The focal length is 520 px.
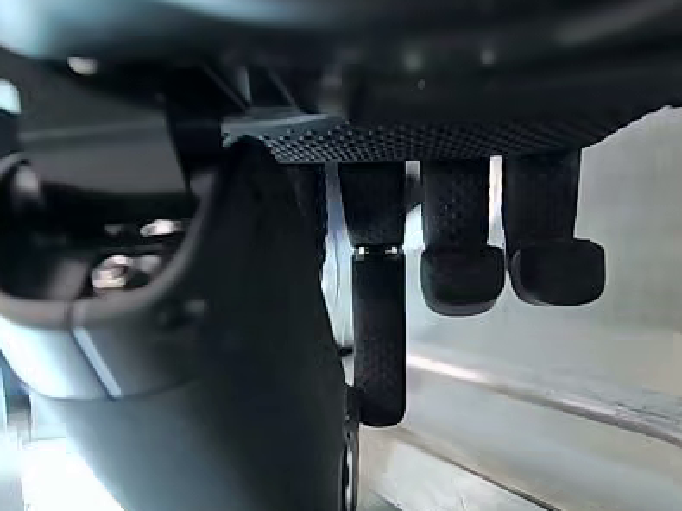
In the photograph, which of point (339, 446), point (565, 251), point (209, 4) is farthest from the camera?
point (565, 251)

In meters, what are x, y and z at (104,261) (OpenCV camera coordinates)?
(-0.021, 0.001, 0.051)

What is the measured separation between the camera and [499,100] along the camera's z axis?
0.191ft

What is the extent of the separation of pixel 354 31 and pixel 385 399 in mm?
109

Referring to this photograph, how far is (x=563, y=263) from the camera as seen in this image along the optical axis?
129 millimetres

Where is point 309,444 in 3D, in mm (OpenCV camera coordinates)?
(-4, 23, 61)

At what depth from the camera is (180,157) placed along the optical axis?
0.171 feet

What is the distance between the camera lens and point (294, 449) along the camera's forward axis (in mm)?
59

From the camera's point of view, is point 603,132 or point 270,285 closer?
point 270,285

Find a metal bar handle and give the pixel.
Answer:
(674, 432)

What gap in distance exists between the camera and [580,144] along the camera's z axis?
8.5cm

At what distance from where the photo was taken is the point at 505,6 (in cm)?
4.6

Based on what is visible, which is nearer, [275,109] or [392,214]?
[275,109]

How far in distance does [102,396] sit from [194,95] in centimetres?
2.9

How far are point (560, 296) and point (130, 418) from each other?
108 mm

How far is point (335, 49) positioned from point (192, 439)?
1.57 inches

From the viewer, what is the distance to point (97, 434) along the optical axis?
5.2 centimetres

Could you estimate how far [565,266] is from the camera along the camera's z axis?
12.9 cm
